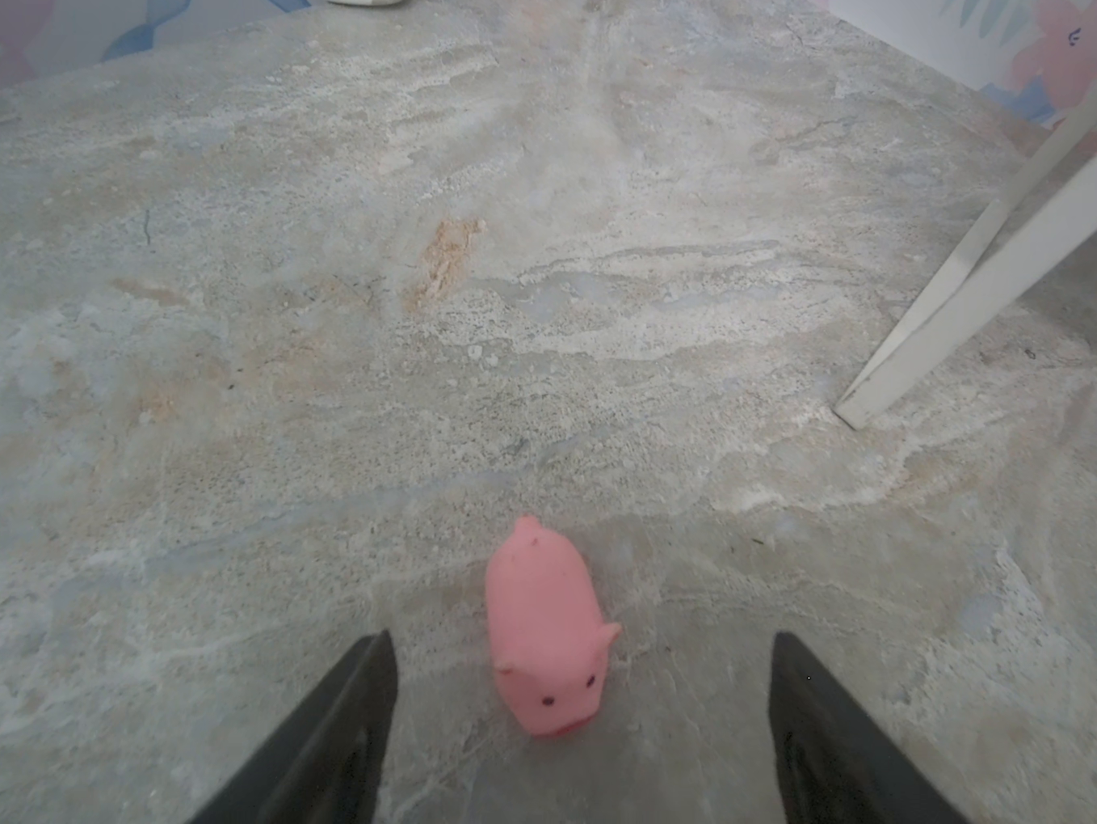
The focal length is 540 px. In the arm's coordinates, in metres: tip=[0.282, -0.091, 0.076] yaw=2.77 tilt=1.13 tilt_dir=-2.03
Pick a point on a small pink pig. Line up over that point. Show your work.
Small pink pig: pixel (544, 639)
Spot straight below the gripper: (546, 690)
Offset right in the picture ~ -0.002 m
Offset up in the picture ~ 0.010 m
Picture right, in the arm's axes = (cos(yaw), sin(yaw)) = (cos(2.77), sin(2.77)) = (-0.932, 0.363)
Picture up, in the arm's axes = (-sin(yaw), cos(yaw)) = (-0.363, -0.932)
Move = offset right * picture right + offset up * picture up = -0.002 * (-0.932, 0.363) + 0.010 * (-0.363, -0.932) = (-0.002, -0.010) m
Goal = tip + move = (0.282, -0.091) + (-0.002, -0.010) = (0.280, -0.101) m
Distance to move = sqrt((-0.002)**2 + (-0.010)**2) = 0.010 m
Lined up already (within 0.02 m)? 0.010 < 0.02, so yes
